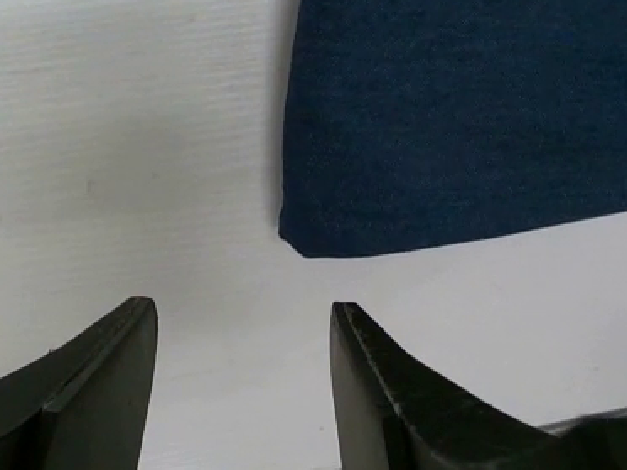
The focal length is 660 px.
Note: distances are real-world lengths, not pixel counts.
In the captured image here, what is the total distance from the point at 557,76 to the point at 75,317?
23.1 centimetres

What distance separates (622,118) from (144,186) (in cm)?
21.0

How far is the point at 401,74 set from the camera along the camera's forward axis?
0.26m

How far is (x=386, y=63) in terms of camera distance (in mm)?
256

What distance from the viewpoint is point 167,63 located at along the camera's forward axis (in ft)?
0.80

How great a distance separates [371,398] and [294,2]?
19.1 cm

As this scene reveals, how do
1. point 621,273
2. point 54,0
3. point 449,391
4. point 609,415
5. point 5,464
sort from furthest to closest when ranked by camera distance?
point 609,415 > point 621,273 > point 54,0 > point 449,391 > point 5,464

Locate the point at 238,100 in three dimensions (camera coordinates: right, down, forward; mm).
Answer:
(-30, -53, 259)

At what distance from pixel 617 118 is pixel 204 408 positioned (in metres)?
0.24

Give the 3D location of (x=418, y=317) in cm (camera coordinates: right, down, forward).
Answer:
(5.4, 4.2, 34.5)

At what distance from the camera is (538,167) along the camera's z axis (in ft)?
0.98

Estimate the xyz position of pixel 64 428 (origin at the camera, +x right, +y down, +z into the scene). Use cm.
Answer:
(-3.2, 2.5, 8.4)

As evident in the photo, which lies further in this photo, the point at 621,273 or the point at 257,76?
the point at 621,273

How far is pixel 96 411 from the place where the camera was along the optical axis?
0.10 m

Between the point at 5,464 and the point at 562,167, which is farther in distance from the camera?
the point at 562,167

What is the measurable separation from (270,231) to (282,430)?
0.421ft

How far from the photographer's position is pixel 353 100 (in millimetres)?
260

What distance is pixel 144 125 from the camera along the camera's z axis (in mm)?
253

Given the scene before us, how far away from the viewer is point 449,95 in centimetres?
27.0

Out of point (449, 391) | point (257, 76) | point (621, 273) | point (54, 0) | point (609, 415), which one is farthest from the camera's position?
point (609, 415)

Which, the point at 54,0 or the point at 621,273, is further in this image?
the point at 621,273

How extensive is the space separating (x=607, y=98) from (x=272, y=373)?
201 mm

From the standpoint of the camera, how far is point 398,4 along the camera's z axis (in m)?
0.25
